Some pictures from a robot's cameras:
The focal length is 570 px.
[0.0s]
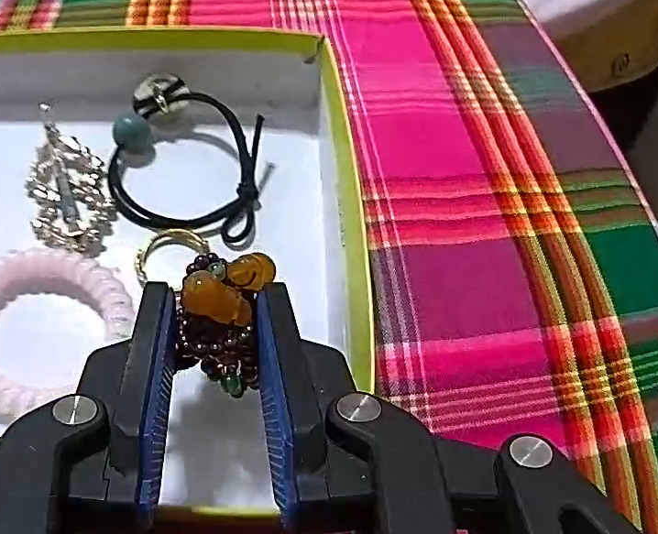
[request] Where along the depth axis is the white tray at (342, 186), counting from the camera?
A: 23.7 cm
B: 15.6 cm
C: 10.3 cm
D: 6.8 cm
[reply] B
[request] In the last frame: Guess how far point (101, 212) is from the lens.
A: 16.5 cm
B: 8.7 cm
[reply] A
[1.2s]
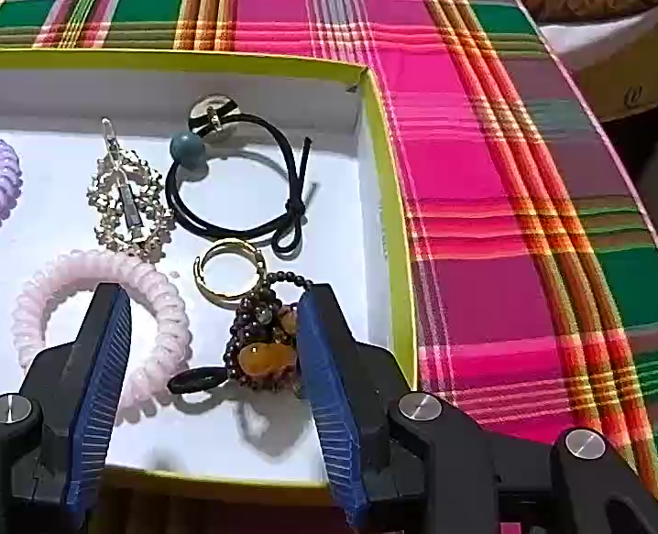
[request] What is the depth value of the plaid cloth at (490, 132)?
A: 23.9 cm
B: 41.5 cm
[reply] A
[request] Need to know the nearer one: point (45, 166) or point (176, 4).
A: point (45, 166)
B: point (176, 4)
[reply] A
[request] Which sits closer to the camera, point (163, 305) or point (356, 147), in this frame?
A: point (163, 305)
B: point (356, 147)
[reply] A
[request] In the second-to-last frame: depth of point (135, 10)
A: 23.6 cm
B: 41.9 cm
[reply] A
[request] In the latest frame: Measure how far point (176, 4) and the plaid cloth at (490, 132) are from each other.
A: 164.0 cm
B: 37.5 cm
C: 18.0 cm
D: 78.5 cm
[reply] C
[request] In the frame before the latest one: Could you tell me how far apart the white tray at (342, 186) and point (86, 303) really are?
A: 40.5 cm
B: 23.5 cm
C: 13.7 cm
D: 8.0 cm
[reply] D
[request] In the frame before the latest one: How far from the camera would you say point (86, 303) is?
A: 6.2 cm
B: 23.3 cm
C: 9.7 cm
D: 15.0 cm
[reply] D
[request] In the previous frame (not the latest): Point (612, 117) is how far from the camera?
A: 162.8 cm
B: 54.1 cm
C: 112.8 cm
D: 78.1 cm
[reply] D
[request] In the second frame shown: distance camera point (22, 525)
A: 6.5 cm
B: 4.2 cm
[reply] A
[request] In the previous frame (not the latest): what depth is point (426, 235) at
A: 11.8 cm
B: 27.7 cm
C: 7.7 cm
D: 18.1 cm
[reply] D
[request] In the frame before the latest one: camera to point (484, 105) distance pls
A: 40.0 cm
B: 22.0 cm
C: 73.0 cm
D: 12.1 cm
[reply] B
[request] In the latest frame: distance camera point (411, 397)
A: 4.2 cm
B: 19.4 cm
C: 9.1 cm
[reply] C
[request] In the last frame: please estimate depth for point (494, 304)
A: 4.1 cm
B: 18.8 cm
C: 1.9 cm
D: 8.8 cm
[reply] B
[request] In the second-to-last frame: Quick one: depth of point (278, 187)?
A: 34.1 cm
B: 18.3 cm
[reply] B
